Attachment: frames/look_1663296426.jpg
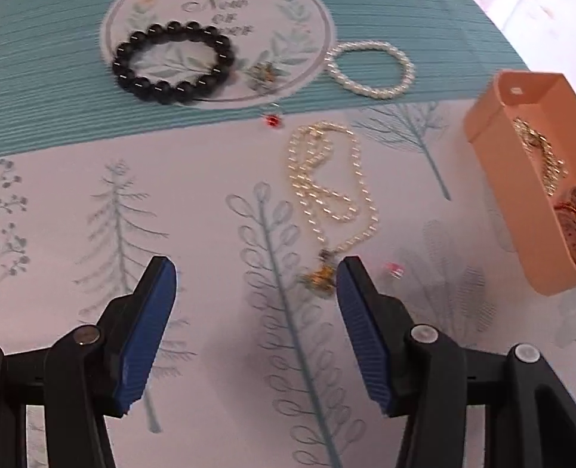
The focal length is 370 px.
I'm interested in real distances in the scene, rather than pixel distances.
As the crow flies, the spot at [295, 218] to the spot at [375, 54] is 170mm.
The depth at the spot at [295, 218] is 218mm.
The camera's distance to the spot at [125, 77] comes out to 218mm.
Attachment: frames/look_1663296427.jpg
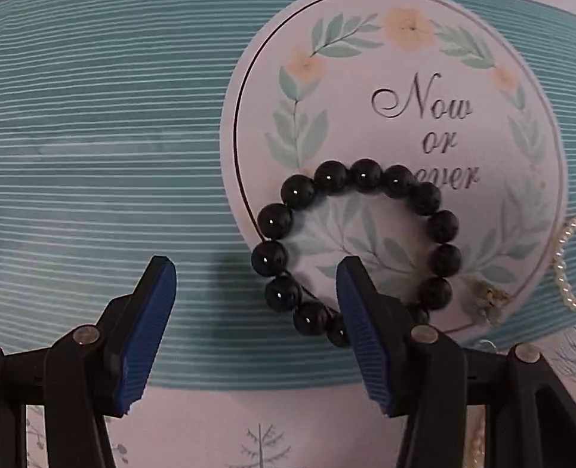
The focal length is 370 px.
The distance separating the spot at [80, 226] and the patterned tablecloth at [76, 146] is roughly 40mm.
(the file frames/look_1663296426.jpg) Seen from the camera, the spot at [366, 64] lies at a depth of 273mm.
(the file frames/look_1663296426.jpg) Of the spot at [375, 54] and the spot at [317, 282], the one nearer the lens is the spot at [317, 282].
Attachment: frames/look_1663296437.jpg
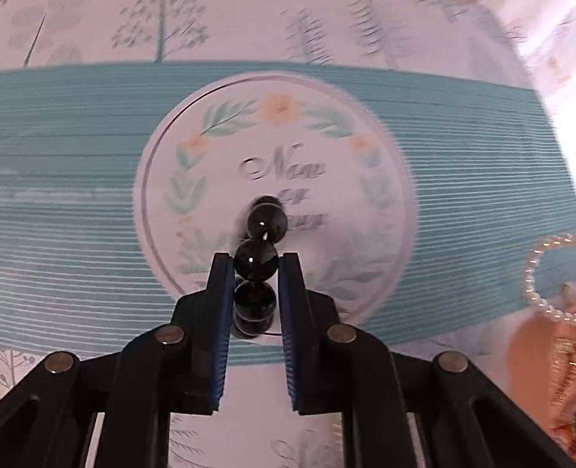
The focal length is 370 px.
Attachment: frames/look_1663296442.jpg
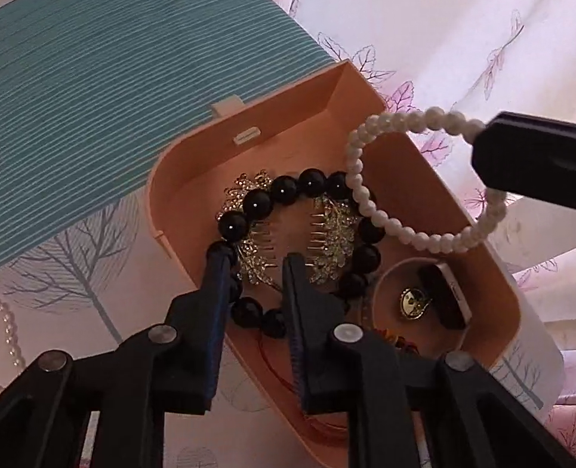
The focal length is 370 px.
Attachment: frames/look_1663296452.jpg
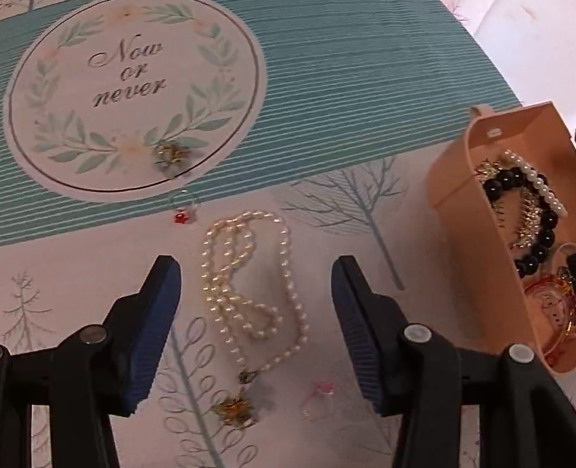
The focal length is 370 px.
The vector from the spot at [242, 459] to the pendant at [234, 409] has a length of 36mm.
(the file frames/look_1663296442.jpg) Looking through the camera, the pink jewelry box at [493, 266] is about 170mm away.
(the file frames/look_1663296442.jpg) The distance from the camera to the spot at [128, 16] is 219mm.
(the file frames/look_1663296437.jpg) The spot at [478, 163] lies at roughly 291mm from the camera.
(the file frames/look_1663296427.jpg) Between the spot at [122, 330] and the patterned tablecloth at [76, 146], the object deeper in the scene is the patterned tablecloth at [76, 146].
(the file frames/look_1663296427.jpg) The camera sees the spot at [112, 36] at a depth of 162mm.
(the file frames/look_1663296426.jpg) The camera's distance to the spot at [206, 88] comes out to 232mm.
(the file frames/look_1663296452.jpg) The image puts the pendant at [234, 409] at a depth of 163mm.
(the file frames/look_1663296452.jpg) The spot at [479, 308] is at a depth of 212mm.
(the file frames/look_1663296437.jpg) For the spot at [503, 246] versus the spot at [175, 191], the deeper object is the spot at [503, 246].
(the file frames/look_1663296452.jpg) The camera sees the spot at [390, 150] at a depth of 242mm.
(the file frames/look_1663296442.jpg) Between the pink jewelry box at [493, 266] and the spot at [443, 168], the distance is 170mm.
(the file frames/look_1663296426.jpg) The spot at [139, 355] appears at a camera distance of 82mm.
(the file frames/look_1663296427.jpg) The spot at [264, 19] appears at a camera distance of 170mm.
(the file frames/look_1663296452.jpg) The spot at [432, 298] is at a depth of 213mm.
